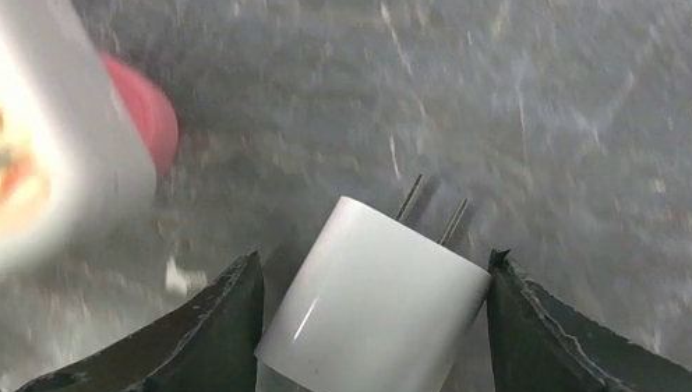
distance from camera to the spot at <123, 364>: 8 centimetres
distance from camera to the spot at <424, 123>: 17 centimetres
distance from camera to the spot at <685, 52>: 17 centimetres
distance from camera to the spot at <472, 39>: 17 centimetres
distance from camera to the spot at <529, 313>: 10 centimetres
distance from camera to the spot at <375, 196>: 16 centimetres
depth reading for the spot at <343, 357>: 13 centimetres
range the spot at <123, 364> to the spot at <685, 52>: 17 centimetres
